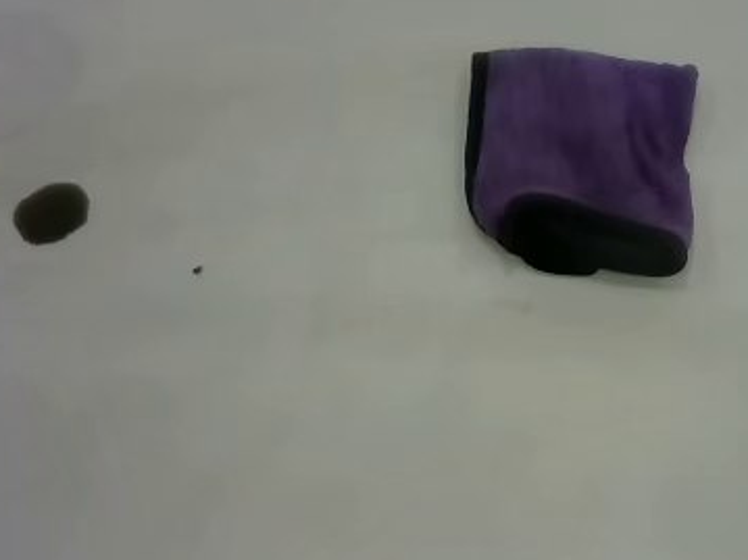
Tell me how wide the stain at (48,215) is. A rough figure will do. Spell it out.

three centimetres

